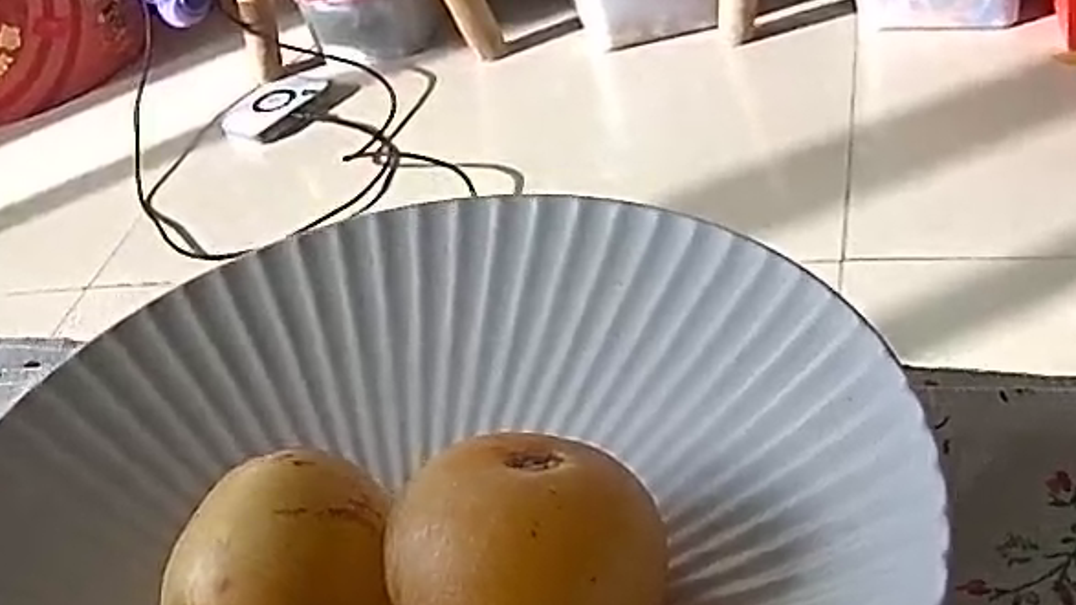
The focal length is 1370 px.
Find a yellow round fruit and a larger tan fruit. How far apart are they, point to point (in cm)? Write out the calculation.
Yellow round fruit: at (274, 569), depth ≈ 24.1 cm
Larger tan fruit: at (525, 554), depth ≈ 22.5 cm
Gap in the image plane ≈ 4.4 cm
Depth gap = 24.1 - 22.5 = 1.6 cm
Total distance = sqrt(gap in the image plane^2 + depth gap^2) = sqrt(4.4^2 + 1.6^2) = 4.7 cm
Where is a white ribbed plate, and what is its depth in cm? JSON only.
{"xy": [823, 376], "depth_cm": 25.1}
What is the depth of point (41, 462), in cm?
29.9
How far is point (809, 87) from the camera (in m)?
1.030
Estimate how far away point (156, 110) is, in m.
1.266
